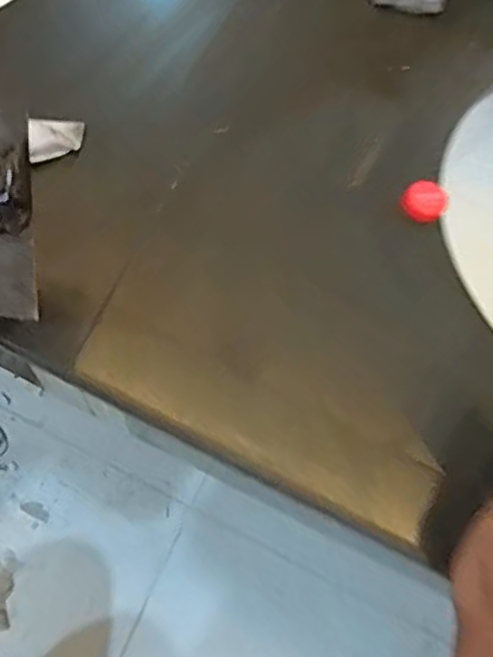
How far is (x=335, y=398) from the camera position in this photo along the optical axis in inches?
20.35

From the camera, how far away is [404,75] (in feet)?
1.659

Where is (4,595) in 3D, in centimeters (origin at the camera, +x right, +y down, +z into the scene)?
(-40.6, 44.6, 110.3)

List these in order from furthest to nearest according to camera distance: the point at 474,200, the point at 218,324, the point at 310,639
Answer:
the point at 310,639, the point at 474,200, the point at 218,324

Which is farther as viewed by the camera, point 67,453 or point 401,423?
point 67,453

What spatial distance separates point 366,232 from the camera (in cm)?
50.5

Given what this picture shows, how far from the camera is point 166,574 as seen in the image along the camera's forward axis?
1.160 m

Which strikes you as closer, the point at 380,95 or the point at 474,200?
the point at 380,95

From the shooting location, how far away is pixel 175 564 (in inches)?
45.65

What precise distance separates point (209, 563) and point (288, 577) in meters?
0.137

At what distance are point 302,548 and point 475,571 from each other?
83.8 cm

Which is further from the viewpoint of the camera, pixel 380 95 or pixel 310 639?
pixel 310 639

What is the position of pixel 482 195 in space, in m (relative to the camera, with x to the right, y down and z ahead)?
(0.240, -0.137, 0.668)

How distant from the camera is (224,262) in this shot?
531mm

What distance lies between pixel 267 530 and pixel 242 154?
82.9 cm

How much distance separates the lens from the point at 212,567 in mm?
1170

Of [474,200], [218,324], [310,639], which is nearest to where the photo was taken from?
[218,324]

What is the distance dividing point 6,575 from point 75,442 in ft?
0.794

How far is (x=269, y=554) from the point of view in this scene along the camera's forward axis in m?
1.171

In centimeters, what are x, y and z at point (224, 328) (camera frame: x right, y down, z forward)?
(-1.8, -0.1, 54.0)

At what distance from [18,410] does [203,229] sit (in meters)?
0.801

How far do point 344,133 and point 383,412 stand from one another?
0.216 meters

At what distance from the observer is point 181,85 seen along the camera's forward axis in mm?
504
